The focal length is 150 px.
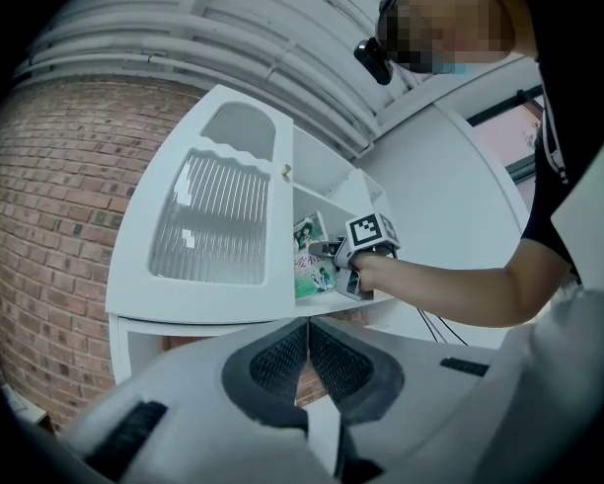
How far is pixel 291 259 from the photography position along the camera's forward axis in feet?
0.95

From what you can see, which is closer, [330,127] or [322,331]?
[322,331]

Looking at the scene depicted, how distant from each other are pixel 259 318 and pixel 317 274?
0.18 m

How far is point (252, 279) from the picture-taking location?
238mm

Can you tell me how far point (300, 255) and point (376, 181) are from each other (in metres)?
1.29

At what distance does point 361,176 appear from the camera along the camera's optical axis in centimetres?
68.9

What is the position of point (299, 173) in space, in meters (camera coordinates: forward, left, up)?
(0.729, 0.014, 0.353)

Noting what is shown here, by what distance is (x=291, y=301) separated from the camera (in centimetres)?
26.3

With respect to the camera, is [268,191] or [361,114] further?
[361,114]

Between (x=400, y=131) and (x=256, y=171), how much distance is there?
163.8cm

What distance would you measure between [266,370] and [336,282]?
269 millimetres

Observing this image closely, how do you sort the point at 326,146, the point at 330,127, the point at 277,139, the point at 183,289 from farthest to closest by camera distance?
1. the point at 330,127
2. the point at 326,146
3. the point at 277,139
4. the point at 183,289

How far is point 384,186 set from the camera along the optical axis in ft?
3.96

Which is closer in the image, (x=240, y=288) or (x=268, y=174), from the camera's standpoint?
(x=240, y=288)

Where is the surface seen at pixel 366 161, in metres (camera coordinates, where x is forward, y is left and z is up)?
(1.407, -0.683, 0.865)

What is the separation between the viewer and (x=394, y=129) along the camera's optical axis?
3.853ft

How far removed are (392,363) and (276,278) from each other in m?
0.23

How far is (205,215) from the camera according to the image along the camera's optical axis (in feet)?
0.75

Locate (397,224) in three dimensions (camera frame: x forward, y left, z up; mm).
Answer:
(1065, -760, 142)

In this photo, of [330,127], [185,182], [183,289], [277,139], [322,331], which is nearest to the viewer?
[322,331]

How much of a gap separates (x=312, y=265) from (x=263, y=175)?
0.24 m

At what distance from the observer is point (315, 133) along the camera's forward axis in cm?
115.8

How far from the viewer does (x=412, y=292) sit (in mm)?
201
